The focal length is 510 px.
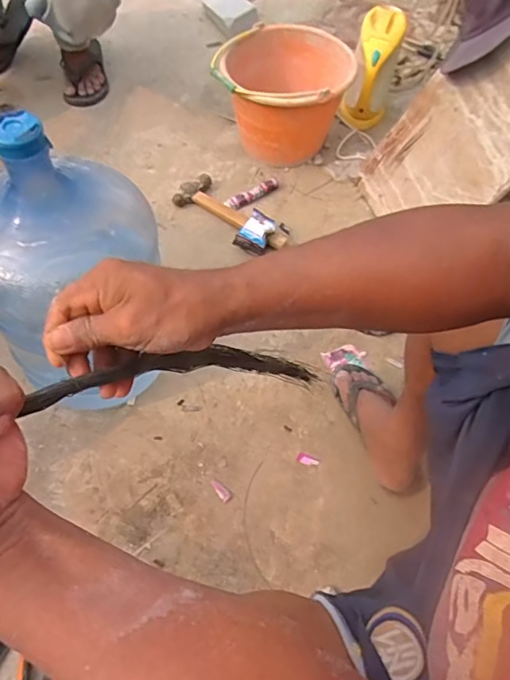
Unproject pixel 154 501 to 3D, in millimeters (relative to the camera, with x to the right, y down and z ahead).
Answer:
(-167, 268, 842)

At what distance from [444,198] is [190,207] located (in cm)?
56.4

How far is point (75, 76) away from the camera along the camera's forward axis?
1417 mm

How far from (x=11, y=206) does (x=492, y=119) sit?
0.86 metres

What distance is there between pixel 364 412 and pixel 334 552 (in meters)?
0.23

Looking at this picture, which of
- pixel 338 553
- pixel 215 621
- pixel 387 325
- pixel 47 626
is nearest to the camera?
pixel 47 626

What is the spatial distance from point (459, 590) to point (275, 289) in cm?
22.1

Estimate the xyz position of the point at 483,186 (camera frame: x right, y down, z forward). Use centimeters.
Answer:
(43.7, -29.4, 96.5)

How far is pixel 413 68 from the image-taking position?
1.52 m

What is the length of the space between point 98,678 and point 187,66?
1.61 m

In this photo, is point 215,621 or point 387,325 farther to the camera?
point 387,325

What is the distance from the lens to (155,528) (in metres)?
0.82

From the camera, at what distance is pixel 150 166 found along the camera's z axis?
1289mm

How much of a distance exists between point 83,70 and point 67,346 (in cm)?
138.7

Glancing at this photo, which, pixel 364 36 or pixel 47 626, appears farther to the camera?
pixel 364 36

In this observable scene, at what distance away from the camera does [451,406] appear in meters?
0.52

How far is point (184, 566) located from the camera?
2.605ft

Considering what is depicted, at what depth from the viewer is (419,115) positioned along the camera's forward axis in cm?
109.4

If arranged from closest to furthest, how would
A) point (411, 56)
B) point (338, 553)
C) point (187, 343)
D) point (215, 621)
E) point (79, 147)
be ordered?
point (215, 621), point (187, 343), point (338, 553), point (79, 147), point (411, 56)

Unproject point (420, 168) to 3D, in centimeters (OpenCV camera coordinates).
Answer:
(36.2, -37.6, 110.4)

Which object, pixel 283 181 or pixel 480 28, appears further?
pixel 283 181

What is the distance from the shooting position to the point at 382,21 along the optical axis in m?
1.24

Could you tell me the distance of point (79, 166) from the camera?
676mm
